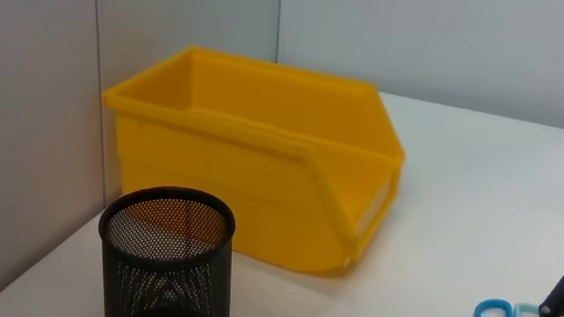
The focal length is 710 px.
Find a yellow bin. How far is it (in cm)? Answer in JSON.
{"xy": [294, 146], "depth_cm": 49.9}
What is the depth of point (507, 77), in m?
0.87
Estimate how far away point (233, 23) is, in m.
0.82
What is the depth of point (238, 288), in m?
0.54
